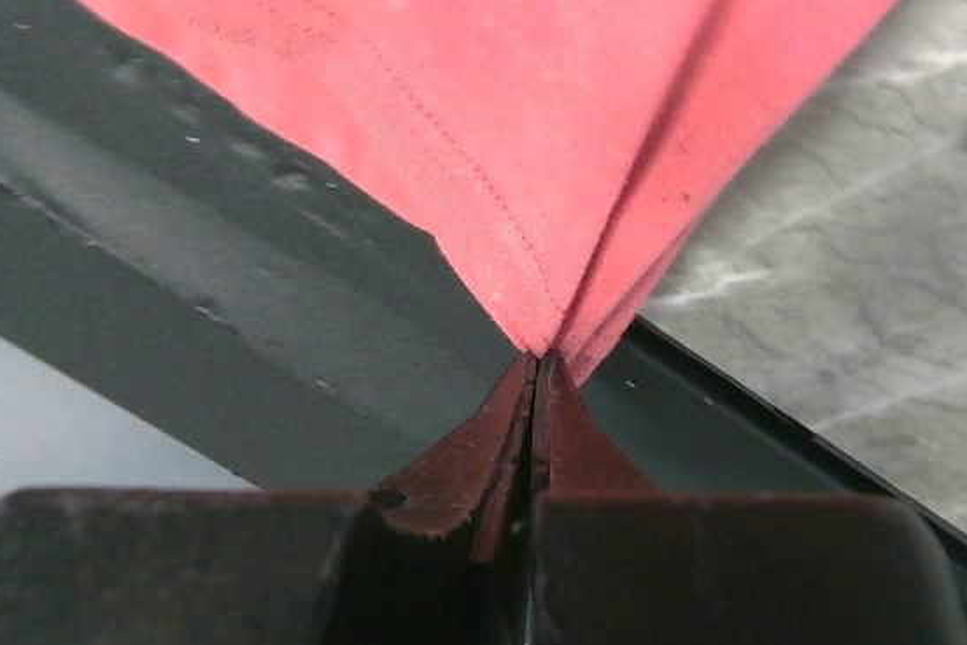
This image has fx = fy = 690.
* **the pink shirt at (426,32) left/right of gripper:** Left
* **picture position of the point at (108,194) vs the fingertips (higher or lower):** Higher
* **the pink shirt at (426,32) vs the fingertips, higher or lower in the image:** Higher
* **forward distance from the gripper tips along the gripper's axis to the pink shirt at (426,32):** 43 millimeters
